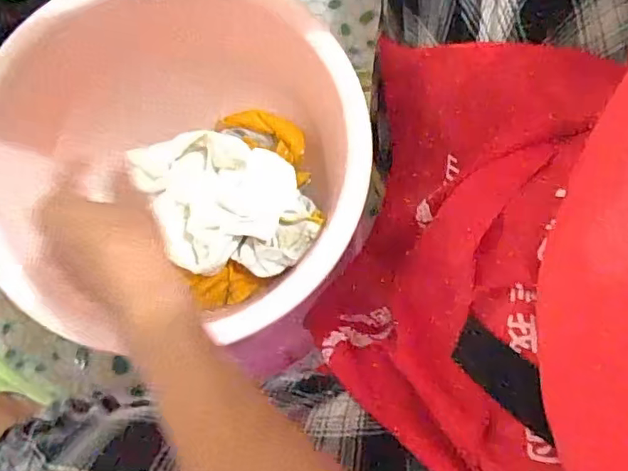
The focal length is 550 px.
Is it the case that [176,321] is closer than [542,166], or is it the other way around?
[176,321]

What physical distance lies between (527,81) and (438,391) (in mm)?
243

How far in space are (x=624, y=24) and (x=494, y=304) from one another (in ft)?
0.77

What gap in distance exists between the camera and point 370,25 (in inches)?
34.89

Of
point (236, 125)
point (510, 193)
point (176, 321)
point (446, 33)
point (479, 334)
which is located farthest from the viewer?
point (236, 125)

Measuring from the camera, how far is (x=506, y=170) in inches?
16.35

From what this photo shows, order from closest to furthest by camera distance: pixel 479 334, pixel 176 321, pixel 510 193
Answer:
pixel 176 321, pixel 479 334, pixel 510 193

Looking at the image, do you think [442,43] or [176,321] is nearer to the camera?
[176,321]

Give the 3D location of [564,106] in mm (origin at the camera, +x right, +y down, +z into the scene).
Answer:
(190, -98, 414)

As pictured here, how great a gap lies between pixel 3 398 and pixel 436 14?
2.278 feet

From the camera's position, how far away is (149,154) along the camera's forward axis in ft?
2.03

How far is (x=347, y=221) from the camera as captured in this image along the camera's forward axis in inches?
21.18

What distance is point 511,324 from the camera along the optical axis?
341mm

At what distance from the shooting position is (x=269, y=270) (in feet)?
1.83

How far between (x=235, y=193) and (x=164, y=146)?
0.408ft

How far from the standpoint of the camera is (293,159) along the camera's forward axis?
625 millimetres

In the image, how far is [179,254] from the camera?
0.55m

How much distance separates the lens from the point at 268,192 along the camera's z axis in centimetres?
55.7

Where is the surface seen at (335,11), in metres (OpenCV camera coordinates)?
(0.036, -0.366, 0.894)

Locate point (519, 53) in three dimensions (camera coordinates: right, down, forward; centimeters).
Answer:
(15.6, -13.9, 41.6)

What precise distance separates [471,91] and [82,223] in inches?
12.25

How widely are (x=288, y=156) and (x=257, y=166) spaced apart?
5.7cm
